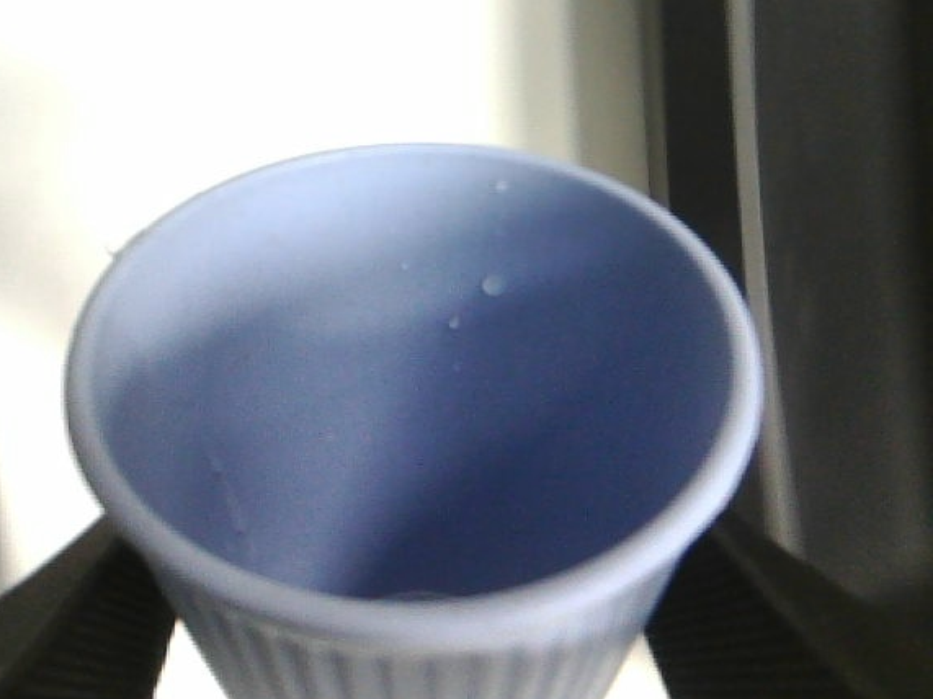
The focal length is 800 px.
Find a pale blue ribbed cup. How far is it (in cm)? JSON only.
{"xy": [415, 402], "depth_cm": 13.8}
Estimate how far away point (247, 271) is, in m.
0.114
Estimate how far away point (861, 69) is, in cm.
27.9
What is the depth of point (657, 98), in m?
0.276
